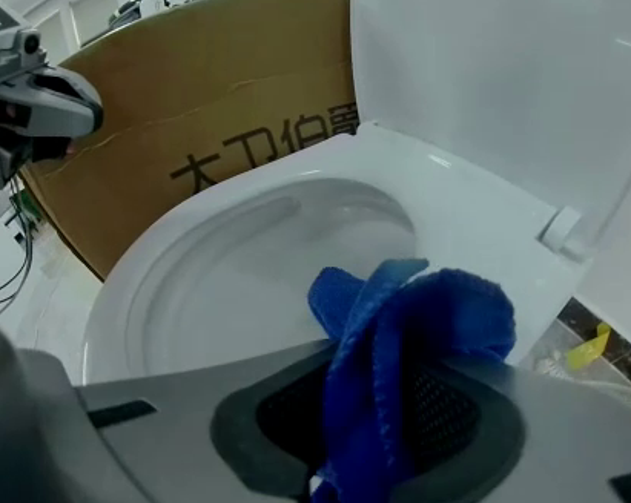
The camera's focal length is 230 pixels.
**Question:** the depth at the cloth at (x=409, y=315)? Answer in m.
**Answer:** around 0.083 metres

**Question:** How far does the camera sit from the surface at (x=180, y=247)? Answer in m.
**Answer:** around 0.293 metres

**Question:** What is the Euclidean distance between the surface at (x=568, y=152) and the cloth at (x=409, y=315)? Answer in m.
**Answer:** around 0.155 metres

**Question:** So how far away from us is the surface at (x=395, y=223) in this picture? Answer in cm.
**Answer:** around 31.2 centimetres

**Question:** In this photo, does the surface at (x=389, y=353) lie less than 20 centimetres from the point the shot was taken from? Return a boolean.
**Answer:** true

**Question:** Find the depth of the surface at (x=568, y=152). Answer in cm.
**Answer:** around 8.6 centimetres

